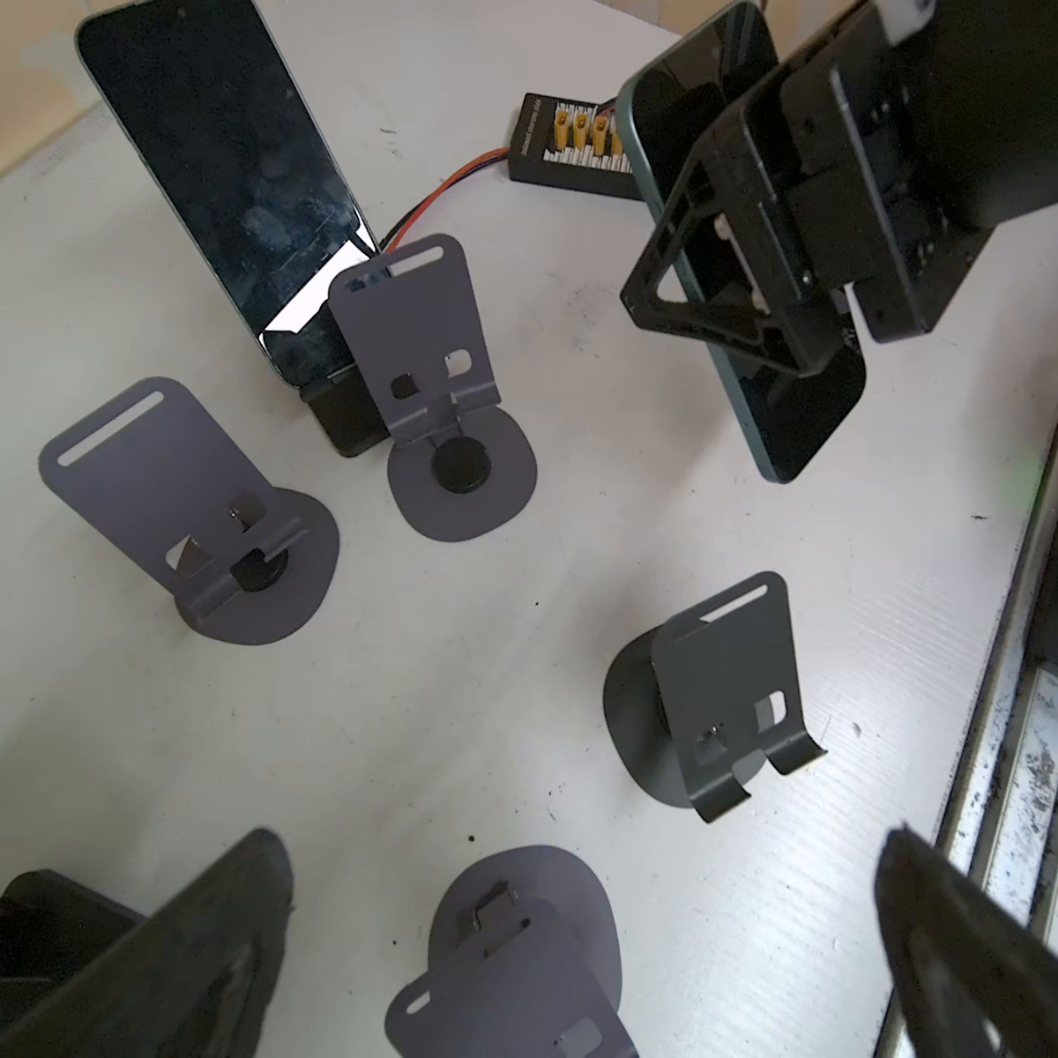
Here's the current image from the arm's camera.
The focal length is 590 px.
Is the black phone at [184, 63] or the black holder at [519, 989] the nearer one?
The black holder
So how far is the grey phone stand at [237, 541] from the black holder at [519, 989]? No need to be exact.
8 inches
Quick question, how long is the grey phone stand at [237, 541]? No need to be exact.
5 inches
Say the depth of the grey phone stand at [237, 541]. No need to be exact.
10 inches
